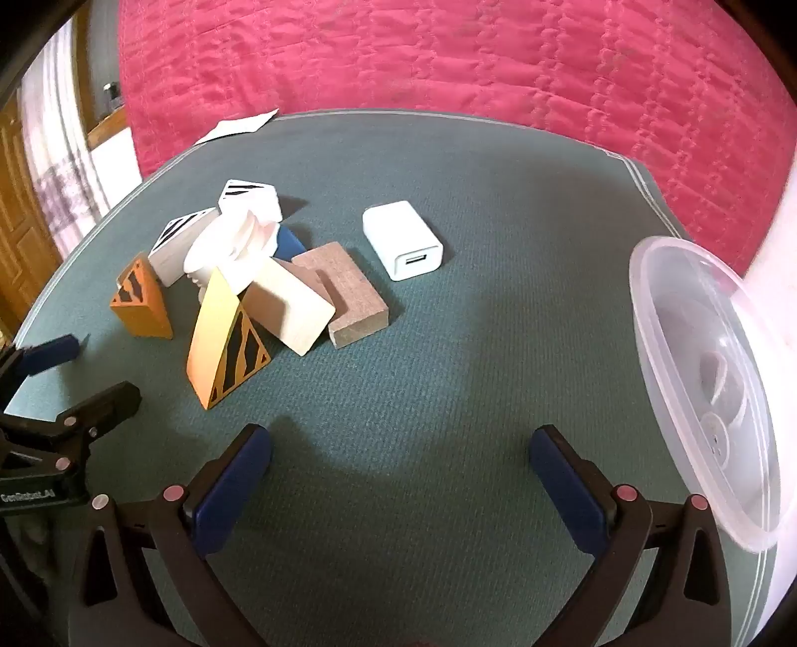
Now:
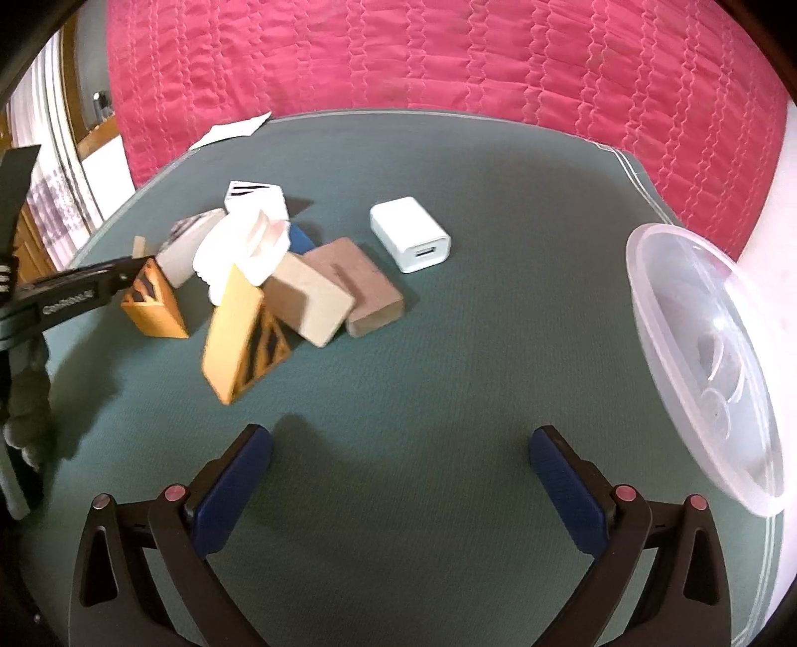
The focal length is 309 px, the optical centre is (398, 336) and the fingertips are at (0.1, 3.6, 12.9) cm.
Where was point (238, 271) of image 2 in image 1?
[221, 275]
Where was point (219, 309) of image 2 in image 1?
[202, 313]
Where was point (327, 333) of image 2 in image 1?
[308, 341]
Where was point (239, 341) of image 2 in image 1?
[219, 346]
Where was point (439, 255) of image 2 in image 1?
[430, 263]
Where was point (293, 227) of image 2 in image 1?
[282, 229]
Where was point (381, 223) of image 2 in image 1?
[371, 228]
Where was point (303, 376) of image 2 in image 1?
[283, 385]
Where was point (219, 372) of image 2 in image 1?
[201, 376]
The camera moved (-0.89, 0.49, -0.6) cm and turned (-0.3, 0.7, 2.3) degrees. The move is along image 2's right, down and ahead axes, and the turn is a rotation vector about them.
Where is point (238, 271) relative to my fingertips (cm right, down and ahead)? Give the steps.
Match in image 1: (221, 275)
Lens distortion: too large to triangulate
Estimated depth: about 11.4 cm
Right of the camera: about -6.7 cm
Down from the camera: about -2.7 cm
From the fingertips = (right, down, depth) - fingertips = (-6.7, -2.7, 11.4) - (0.1, 3.6, 12.9) = (-6.8, -6.3, -1.5) cm
Between the fingers? no
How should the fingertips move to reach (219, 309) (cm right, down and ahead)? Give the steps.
Match in image 1: (202, 313)
Lens distortion: too large to triangulate
Estimated depth: about 12.2 cm
Right of the camera: about -8.1 cm
Down from the camera: about -1.2 cm
From the fingertips = (right, down, depth) - fingertips = (-8.1, -1.2, 12.2) - (0.1, 3.6, 12.9) = (-8.2, -4.8, -0.7) cm
Between the fingers? no
